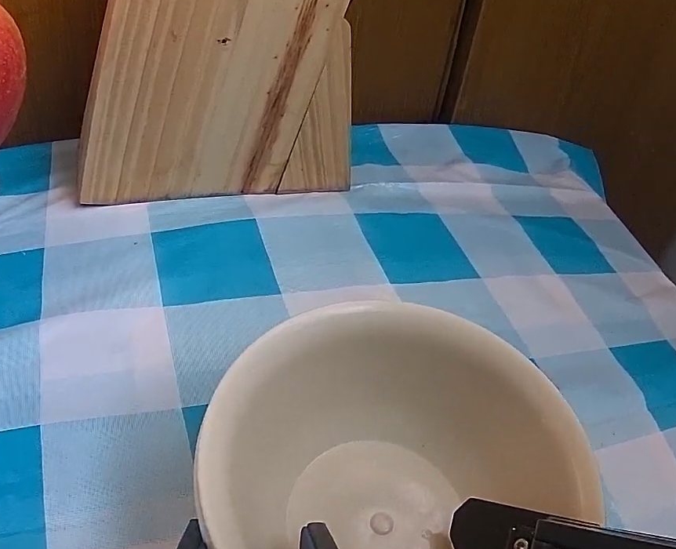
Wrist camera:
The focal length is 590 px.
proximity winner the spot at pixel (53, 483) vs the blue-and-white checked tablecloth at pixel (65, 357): The spot at pixel (53, 483)
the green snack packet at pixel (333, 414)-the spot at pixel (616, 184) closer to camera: Green snack packet not found
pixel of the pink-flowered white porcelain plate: No pink-flowered white porcelain plate in this image
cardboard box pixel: Not found
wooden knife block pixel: (236, 34)
